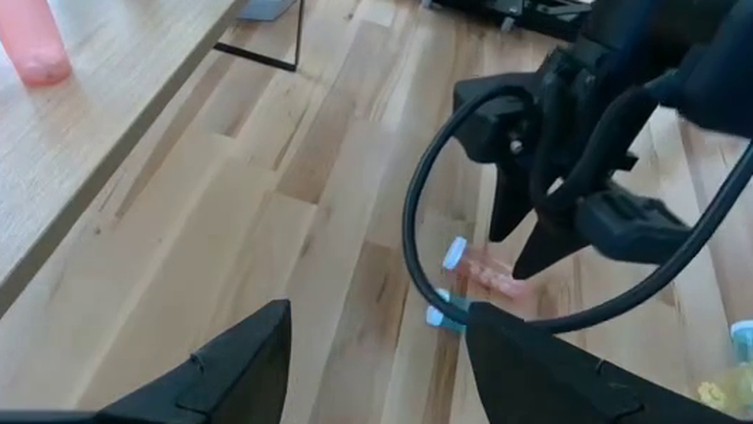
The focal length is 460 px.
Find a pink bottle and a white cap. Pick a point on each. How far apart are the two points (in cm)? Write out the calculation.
Pink bottle: pixel (19, 12), depth ≈ 18.0 cm
White cap: pixel (458, 248), depth ≈ 35.9 cm
Gap across the image ≈ 23.8 cm
Depth gap = 35.9 − 18.0 = 17.9 cm
Total distance = √(gap across the image² + depth gap²) = √(23.8² + 17.9²) = 29.8 cm
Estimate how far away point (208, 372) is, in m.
0.068
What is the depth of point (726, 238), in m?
0.428
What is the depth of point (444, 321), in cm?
32.8
